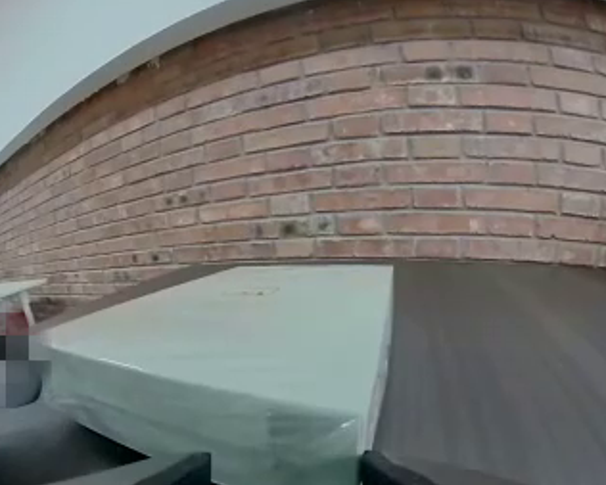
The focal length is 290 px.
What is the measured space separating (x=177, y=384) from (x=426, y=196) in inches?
27.13

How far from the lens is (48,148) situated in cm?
108.0

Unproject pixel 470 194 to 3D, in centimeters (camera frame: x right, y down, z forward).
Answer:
(39.1, -12.4, 64.6)

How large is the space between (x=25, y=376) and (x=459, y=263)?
29.18 inches

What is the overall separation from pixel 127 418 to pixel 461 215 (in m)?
0.73

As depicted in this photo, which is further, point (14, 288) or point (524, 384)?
point (14, 288)

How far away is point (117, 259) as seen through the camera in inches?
39.85

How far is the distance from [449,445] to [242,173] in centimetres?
78.8

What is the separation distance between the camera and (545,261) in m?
0.60

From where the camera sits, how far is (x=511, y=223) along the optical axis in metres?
0.62

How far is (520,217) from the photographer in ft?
2.01

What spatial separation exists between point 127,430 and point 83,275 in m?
1.33

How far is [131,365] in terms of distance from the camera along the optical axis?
0.12 metres

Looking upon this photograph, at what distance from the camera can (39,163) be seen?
1118 mm

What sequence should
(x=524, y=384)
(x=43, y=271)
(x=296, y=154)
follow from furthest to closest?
1. (x=43, y=271)
2. (x=296, y=154)
3. (x=524, y=384)

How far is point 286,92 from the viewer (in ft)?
2.45

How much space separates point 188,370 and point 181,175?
87.1 centimetres

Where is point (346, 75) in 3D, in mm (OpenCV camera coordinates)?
(108, -416, 700)

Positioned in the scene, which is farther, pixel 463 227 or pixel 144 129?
pixel 144 129

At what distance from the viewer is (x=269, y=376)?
0.11 metres

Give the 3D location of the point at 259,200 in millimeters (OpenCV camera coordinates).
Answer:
(-118, -118, 806)

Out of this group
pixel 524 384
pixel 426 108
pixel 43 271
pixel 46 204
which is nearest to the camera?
pixel 524 384

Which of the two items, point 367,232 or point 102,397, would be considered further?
point 367,232
